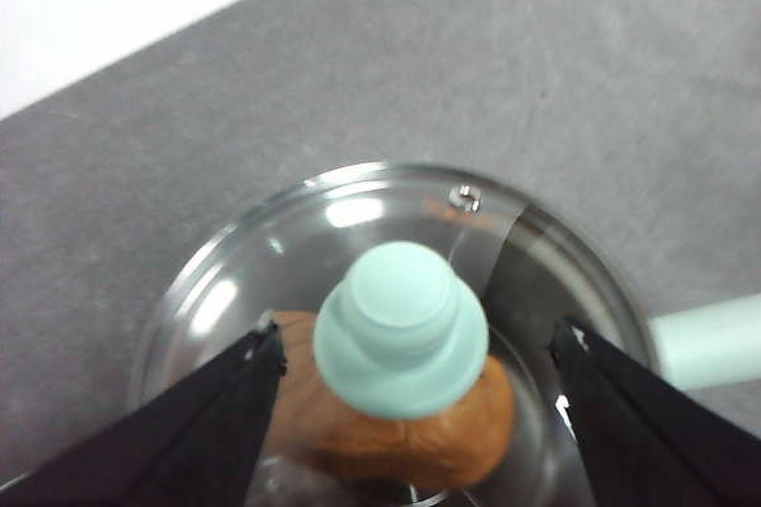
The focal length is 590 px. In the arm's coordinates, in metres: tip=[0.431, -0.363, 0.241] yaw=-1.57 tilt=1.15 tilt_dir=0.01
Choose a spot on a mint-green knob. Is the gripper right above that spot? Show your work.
Mint-green knob: pixel (402, 326)
Spot straight below the gripper: (434, 495)
Offset right in the picture ≈ -0.006 m
Offset up in the picture ≈ 0.015 m
Picture right, in the arm's axes = (cos(yaw), sin(yaw)) = (cos(-1.57), sin(-1.57)) = (0.001, -1.000)
Picture up, in the arm's axes = (-sin(yaw), cos(yaw)) = (1.000, 0.001)
Move = offset right * picture right + offset up * picture up = -0.006 * (0.001, -1.000) + 0.015 * (1.000, 0.001) = (0.015, 0.006) m
Goal = tip + move = (0.431, -0.363) + (0.015, 0.006) = (0.446, -0.357) m
Length of the move = sqrt(0.015^2 + 0.006^2) = 0.016 m
Lined up (within 0.02 m)? 0.016 < 0.02, so yes
